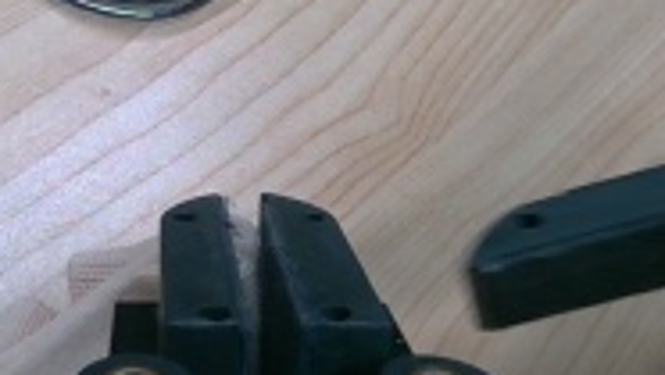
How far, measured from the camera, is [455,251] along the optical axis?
0.188 m

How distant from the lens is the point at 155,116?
17.4 centimetres

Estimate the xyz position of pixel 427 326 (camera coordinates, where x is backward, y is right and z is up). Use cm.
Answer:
(-17.3, 1.9, -3.0)

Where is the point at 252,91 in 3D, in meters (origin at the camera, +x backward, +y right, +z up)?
(-0.190, -0.020, 0.023)

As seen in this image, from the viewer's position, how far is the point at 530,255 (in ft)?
0.398

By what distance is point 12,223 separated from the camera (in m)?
0.146

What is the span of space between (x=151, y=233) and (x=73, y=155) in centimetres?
2.4

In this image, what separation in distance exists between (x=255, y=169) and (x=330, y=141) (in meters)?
0.022

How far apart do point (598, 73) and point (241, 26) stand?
0.109 m

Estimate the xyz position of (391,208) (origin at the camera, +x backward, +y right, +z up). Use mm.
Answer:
(-187, 13, -5)

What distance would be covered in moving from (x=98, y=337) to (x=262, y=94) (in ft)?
0.250

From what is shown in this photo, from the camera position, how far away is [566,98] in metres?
0.234

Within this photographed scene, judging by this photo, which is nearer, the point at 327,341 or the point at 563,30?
the point at 327,341

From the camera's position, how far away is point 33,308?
13.8 centimetres

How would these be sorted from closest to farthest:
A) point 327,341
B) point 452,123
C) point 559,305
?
point 327,341 < point 559,305 < point 452,123

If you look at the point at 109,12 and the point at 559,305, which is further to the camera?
the point at 109,12

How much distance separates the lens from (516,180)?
0.208 m

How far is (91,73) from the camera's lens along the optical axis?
6.81 inches

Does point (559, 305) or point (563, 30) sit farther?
point (563, 30)

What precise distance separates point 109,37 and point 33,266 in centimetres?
6.4

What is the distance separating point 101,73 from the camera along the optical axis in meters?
0.174

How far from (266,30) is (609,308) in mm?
106

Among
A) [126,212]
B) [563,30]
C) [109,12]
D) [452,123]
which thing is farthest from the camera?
[563,30]
